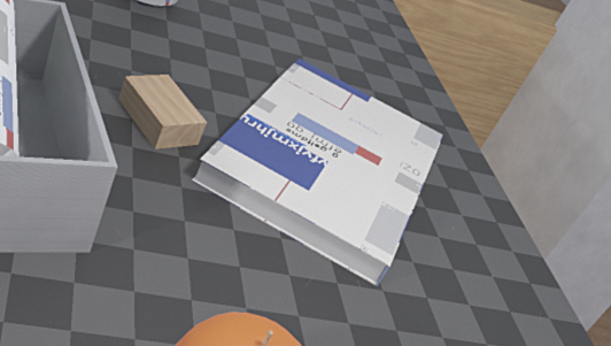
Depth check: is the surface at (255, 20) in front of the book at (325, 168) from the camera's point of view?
No

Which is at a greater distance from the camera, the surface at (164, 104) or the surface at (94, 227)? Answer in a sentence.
Of the surface at (164, 104) and the surface at (94, 227), the more distant from the viewpoint is the surface at (164, 104).

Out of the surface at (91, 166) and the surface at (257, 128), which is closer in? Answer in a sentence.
Looking at the surface at (91, 166) and the surface at (257, 128), the camera sits closer to the surface at (91, 166).

